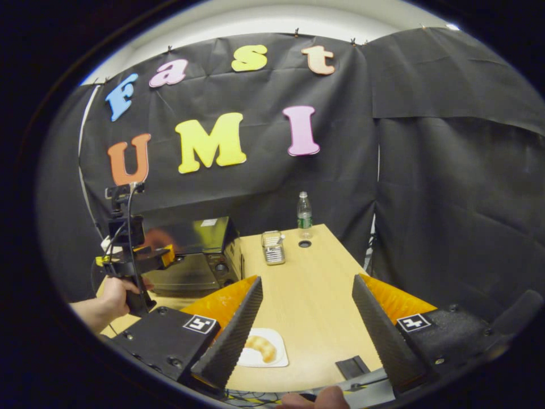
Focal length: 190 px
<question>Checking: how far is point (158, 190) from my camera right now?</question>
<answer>816 mm.</answer>
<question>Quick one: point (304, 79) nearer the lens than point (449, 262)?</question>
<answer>No.</answer>
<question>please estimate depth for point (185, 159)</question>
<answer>808 mm.</answer>
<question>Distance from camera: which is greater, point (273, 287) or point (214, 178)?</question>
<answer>Point (214, 178).</answer>
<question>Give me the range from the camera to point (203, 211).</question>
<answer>878 mm.</answer>
